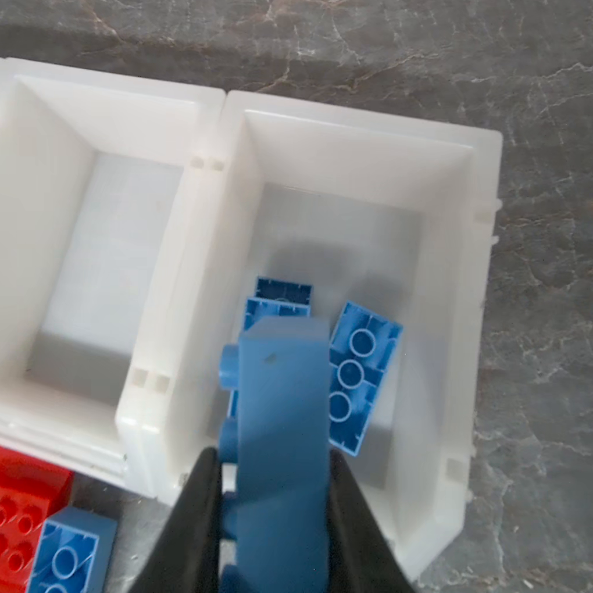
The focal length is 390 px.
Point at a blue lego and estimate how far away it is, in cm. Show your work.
Position in the image: (274, 514)
Opposite edges: (219, 454), (328, 456)
Size in pixels = √((328 - 219)² + (456 - 454)²) = 109 px
Real size ≈ 2.3 cm
Depth = focal length · real size / size in pixels = 390 · 2.3 / 109 = 8.2 cm
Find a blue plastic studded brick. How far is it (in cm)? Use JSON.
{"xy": [363, 342], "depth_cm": 20.6}
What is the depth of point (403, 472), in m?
0.179
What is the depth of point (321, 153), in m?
0.197
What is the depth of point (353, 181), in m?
0.220
